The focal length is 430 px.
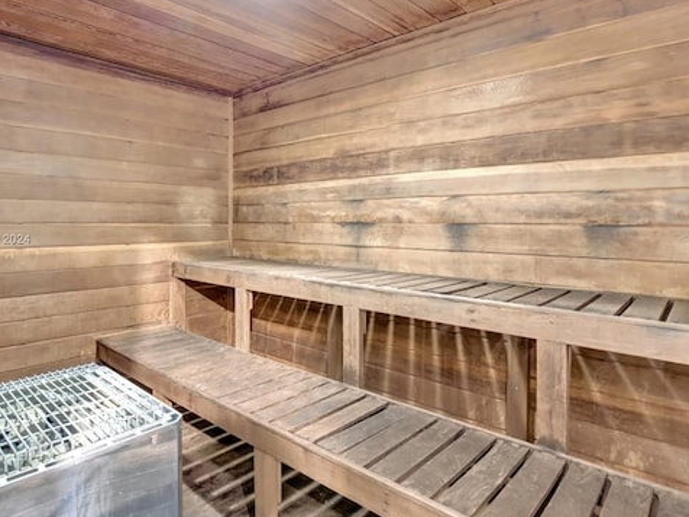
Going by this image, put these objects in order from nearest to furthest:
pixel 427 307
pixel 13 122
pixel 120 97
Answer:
pixel 427 307
pixel 13 122
pixel 120 97

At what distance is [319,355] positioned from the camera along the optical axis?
112 inches

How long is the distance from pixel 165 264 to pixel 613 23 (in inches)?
107

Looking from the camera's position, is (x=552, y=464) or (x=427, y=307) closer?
(x=552, y=464)

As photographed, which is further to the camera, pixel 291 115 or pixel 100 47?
pixel 291 115

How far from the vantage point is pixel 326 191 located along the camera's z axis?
8.75 ft

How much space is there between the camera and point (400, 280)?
6.80 ft

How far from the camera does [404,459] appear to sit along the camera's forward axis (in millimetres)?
1392

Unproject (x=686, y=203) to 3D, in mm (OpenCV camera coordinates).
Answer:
(1191, -197, 1614)

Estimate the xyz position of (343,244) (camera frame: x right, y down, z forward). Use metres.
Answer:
(-0.01, -0.09, 2.59)

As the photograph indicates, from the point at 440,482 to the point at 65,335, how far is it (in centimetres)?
225

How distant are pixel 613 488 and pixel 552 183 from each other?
111cm

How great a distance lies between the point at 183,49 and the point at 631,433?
2809 millimetres

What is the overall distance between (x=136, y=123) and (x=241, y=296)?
1357mm

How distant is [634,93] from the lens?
1.69m

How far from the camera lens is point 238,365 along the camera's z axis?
2142mm

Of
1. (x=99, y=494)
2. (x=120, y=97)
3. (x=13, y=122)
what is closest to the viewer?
(x=99, y=494)

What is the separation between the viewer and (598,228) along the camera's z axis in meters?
1.78

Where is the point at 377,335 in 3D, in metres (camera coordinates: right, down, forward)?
(0.18, 0.44, 2.52)

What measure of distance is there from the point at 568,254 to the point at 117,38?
2441 millimetres

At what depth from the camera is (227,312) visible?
11.0 ft

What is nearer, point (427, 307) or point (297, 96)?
point (427, 307)

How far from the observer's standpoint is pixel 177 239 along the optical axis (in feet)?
9.69
